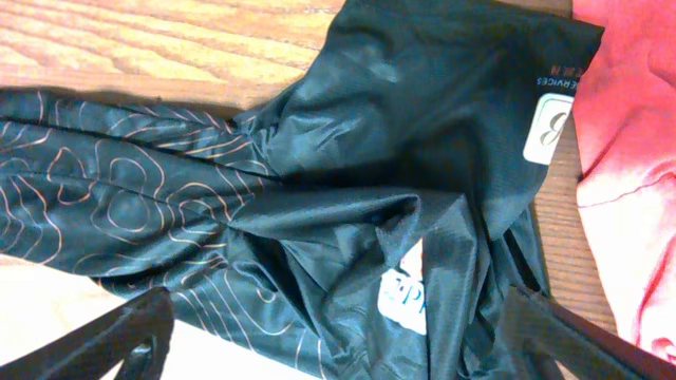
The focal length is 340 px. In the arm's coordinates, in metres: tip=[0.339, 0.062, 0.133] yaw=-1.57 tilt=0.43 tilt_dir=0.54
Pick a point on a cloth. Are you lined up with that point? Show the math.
Cloth: at (264, 210)
Spot straight below the gripper: (378, 237)
Gap right in the image: about -0.079 m
Gap up in the image: about 0.011 m
Image right, in the arm's axes = (cos(yaw), sin(yaw)) = (cos(-1.57), sin(-1.57)) = (0.001, -1.000)
Image up, in the arm's axes = (-sin(yaw), cos(yaw)) = (1.000, 0.001)
Move = gap right * image right + gap up * image up = -0.079 * (0.001, -1.000) + 0.011 * (1.000, 0.001) = (0.011, 0.079) m
Goal = tip + move = (0.339, 0.062) + (0.011, 0.079) = (0.350, 0.141) m
Distance to move = sqrt(0.011^2 + 0.079^2) = 0.080 m
Lined up (within 0.02 m)? 0.080 >= 0.02, so no
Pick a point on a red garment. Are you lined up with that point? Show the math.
Red garment: at (625, 99)
Spot straight below the gripper: (378, 237)
Gap right in the image: about 0.134 m
Gap up in the image: about 0.080 m
Image right, in the arm's axes = (cos(yaw), sin(yaw)) = (cos(-1.57), sin(-1.57)) = (0.001, -1.000)
Image up, in the arm's axes = (-sin(yaw), cos(yaw)) = (1.000, 0.001)
Move = gap right * image right + gap up * image up = 0.134 * (0.001, -1.000) + 0.080 * (1.000, 0.001) = (0.080, -0.134) m
Goal = tip + move = (0.339, 0.062) + (0.080, -0.134) = (0.419, -0.072) m
Distance to move = sqrt(0.080^2 + (-0.134)^2) = 0.156 m
Lined up (within 0.02 m)? 0.156 >= 0.02, so no
